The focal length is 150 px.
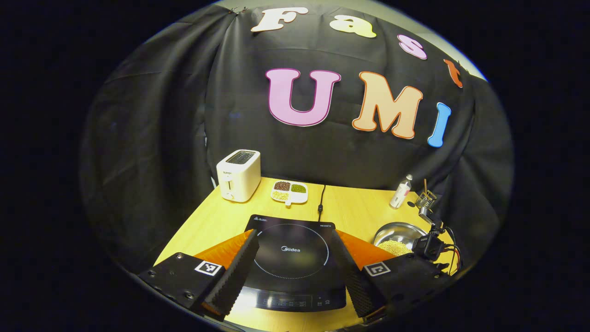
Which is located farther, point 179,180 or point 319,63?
point 179,180

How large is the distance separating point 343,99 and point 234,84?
521 mm

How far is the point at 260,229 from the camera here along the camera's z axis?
14.70 inches

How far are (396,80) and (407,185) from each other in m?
0.548

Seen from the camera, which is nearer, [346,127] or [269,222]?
[269,222]

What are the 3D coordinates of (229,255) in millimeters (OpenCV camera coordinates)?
(-50, 75, 85)

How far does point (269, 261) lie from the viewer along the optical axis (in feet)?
0.911

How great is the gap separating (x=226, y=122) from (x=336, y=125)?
535 millimetres

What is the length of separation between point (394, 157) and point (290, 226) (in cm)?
61.8

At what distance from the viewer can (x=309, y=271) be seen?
0.838 ft

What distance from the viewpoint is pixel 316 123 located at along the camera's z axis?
23.66 inches

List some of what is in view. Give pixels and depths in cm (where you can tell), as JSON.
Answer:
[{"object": "white boxy toaster", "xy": [238, 175], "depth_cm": 48.4}, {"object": "small plastic bottle", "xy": [401, 191], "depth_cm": 52.7}, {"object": "pale wooden worktop", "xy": [359, 207], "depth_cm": 56.9}, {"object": "flat black glass induction cooktop", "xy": [292, 258]}]

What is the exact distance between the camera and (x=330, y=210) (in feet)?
1.787

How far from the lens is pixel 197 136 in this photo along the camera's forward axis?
68.6 centimetres

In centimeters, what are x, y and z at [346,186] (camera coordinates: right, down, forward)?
(26.4, 10.3, 72.9)

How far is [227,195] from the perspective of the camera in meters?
0.515

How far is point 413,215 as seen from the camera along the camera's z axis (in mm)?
506

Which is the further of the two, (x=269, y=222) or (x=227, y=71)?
(x=227, y=71)
